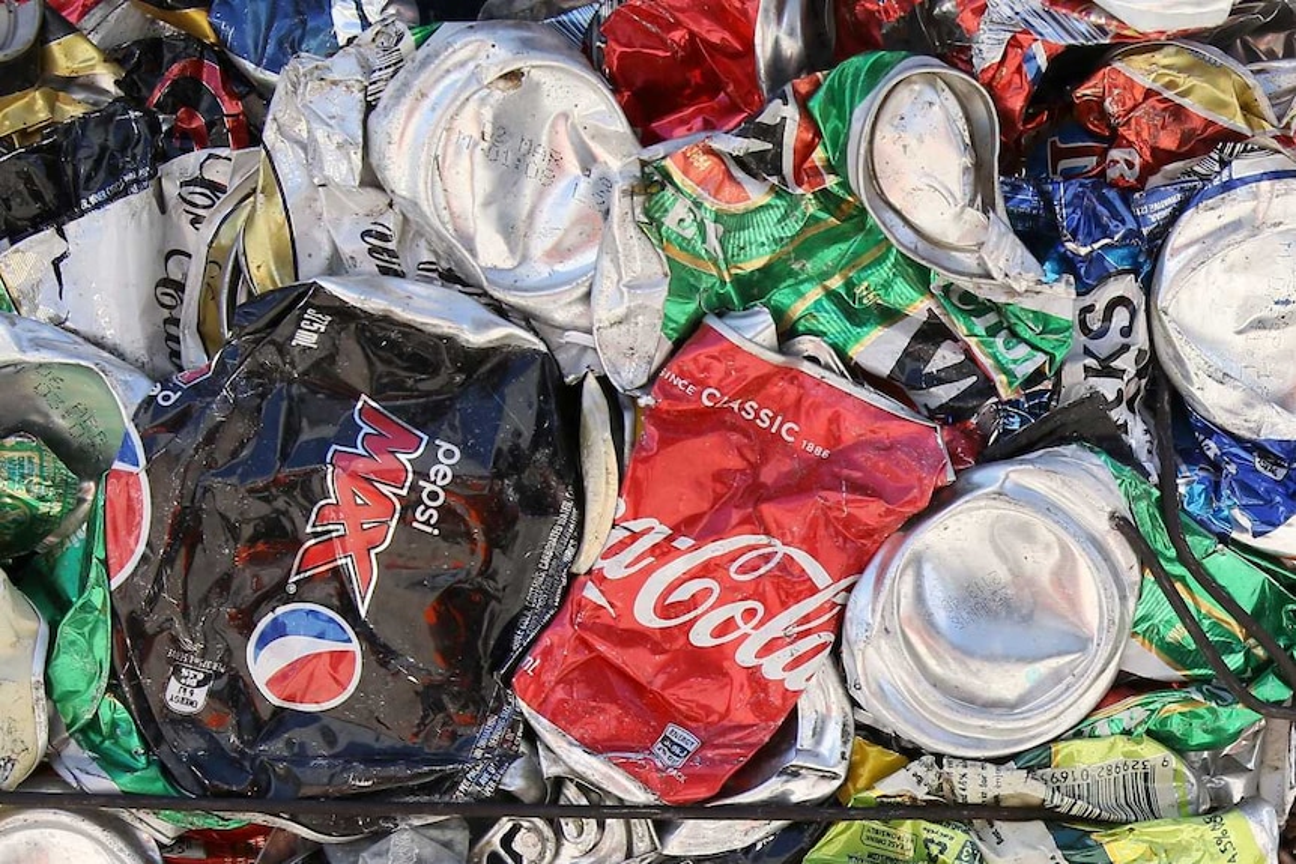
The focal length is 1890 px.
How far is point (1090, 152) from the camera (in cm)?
43.0
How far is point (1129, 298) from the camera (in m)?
0.409
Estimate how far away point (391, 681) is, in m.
0.391
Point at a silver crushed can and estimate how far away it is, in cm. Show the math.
Pixel: (504, 163)
Edge pixels: (453, 27), (573, 328)
Apparent span = √((573 - 453)² + (328 - 27)²) = 324 px
Real span ≈ 7.0 cm
Depth = focal length × real span / apparent span = 1890 × 7.0 / 324 = 40.8 cm
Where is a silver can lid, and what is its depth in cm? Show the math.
Pixel: (996, 609)
Edge pixels: (893, 729), (1110, 474)
Apparent span = √((1110 - 893)² + (729 - 474)²) = 335 px
Real span ≈ 7.2 cm
Depth = focal length × real span / apparent span = 1890 × 7.2 / 335 = 40.6 cm
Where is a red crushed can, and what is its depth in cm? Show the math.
Pixel: (726, 561)
Edge pixels: (609, 764), (835, 376)
Apparent span = √((835 - 609)² + (764 - 376)²) = 449 px
Real span ≈ 9.5 cm
Depth = focal length × real span / apparent span = 1890 × 9.5 / 449 = 40.0 cm
